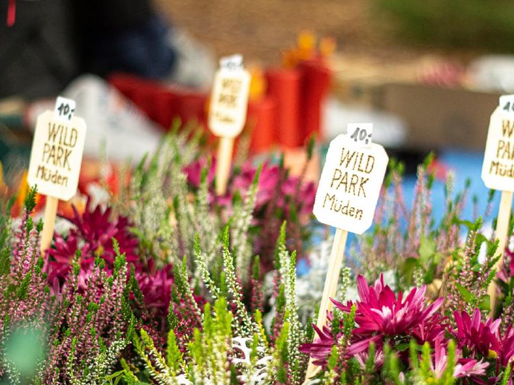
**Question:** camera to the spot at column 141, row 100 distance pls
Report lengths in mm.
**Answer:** 1719

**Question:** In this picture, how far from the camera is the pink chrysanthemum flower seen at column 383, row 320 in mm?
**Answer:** 604

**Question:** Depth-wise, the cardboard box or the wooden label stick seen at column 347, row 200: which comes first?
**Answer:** wooden label stick

